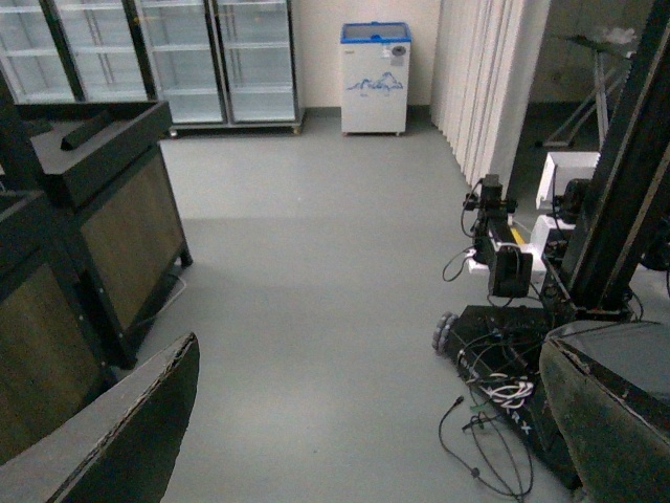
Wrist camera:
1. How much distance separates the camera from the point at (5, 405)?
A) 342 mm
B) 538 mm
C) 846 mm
C) 846 mm
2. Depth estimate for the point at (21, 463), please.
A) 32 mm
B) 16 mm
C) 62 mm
C) 62 mm
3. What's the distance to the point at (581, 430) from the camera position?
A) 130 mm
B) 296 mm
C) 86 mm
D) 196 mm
C) 86 mm
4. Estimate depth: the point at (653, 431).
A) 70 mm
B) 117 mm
A) 70 mm
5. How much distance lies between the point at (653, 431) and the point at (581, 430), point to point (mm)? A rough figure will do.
18 mm
